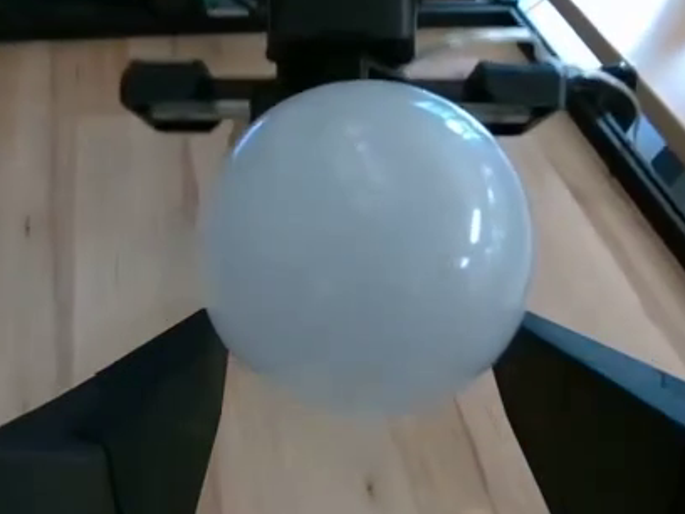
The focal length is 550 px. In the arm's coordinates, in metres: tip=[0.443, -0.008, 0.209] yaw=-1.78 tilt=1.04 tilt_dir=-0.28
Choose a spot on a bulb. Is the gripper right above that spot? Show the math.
Bulb: pixel (361, 242)
Where the gripper would land: (365, 329)
Offset right in the picture ≈ -0.006 m
Offset up in the picture ≈ -0.003 m
Picture right, in the arm's axes = (cos(yaw), sin(yaw)) = (cos(-1.78), sin(-1.78)) = (-0.208, -0.978)
Picture up, in the arm's axes = (-sin(yaw), cos(yaw)) = (0.978, -0.208)
Move = offset right · picture right + offset up · picture up = -0.006 · (-0.208, -0.978) + (-0.003) · (0.978, -0.208) = (-0.002, 0.006) m
Goal = tip + move = (0.443, -0.008) + (-0.002, 0.006) = (0.441, -0.002) m
Length of the move = √((-0.002)² + 0.006²) = 0.006 m
Lined up (within 0.02 m)? 0.006 < 0.02, so yes
